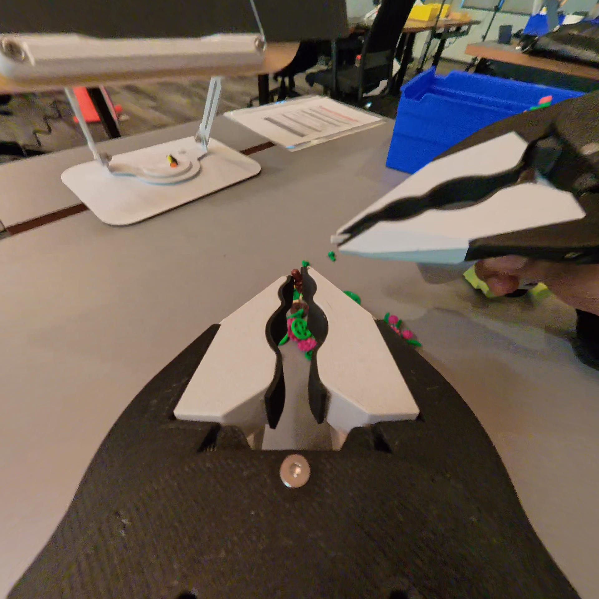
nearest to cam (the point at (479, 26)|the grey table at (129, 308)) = The grey table at (129, 308).
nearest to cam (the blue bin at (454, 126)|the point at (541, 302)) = The point at (541, 302).
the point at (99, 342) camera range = 19.2cm.
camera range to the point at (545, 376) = 20.2cm.
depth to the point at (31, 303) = 20.9cm.
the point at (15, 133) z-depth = 193.6cm.
